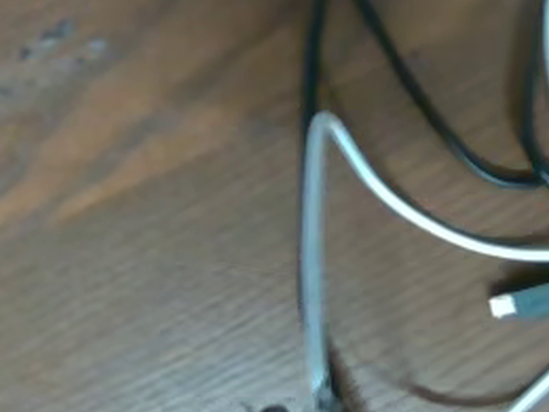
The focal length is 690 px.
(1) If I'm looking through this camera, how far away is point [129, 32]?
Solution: 212 millimetres.
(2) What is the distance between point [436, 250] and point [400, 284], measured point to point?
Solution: 15 millimetres.
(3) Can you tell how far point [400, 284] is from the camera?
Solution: 204 millimetres.
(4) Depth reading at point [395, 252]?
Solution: 205 millimetres.
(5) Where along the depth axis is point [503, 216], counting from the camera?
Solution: 202 millimetres.
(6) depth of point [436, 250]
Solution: 204 millimetres.
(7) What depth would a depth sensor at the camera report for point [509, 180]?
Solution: 200 millimetres.
